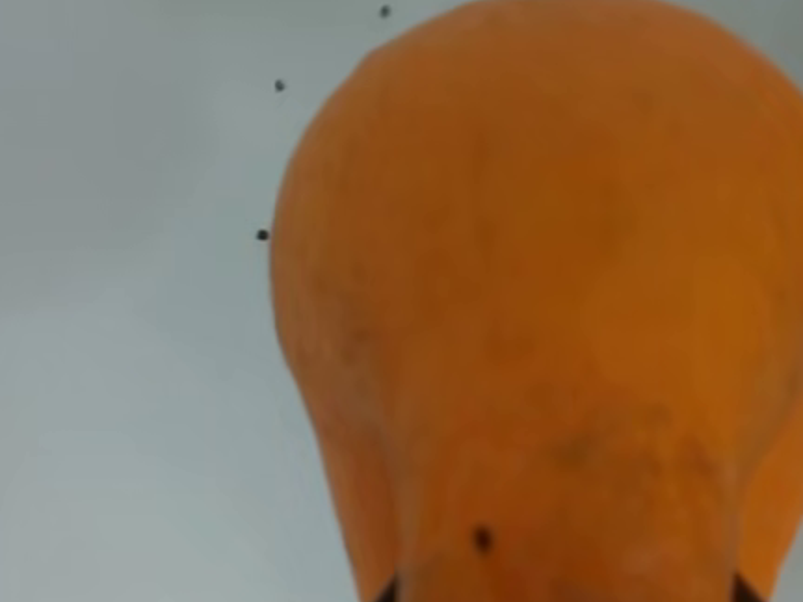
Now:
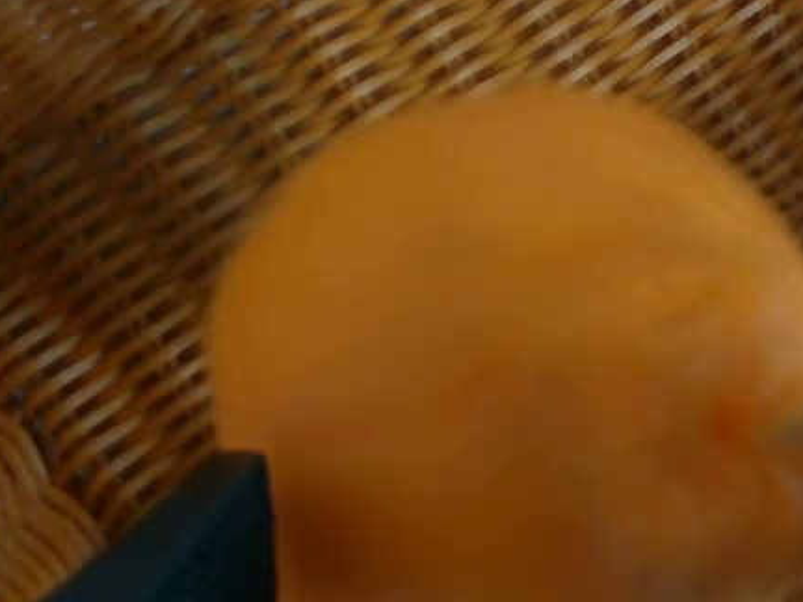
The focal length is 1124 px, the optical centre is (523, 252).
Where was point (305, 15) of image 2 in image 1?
out of view
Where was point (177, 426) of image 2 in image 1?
out of view
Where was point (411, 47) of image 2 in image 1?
out of view
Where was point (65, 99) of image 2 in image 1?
out of view
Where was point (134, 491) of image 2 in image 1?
out of view
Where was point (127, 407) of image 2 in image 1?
out of view
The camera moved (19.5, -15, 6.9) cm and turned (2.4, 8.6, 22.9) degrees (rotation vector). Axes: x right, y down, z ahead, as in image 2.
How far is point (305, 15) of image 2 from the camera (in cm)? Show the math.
In image 1: out of view, so can't triangulate
Depth by eye ≈ 25.9 cm
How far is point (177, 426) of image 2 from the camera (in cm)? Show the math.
In image 1: out of view, so can't triangulate
Depth by eye ≈ 24.7 cm
